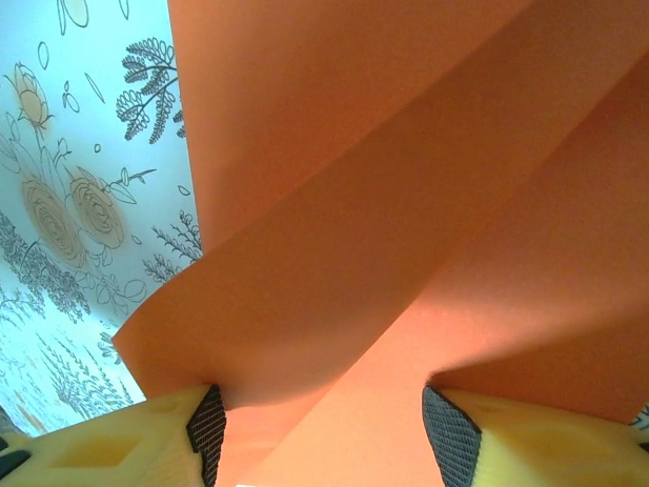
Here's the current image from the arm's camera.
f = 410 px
Quick one: depth of point (x=121, y=278)? [cm] Digits only.
Answer: 15.2
What depth would a depth sensor at the camera report for point (x=296, y=125)? [cm] Digits only.
Answer: 7.7
distance from camera to point (x=259, y=260)? [cm] Digits only.
Answer: 8.0
How far off is point (x=259, y=260) from point (x=296, y=125)? [cm] Digits only.
Answer: 2.7
Estimate the camera's range to point (x=410, y=363). [cm] Digits only.
Answer: 8.7
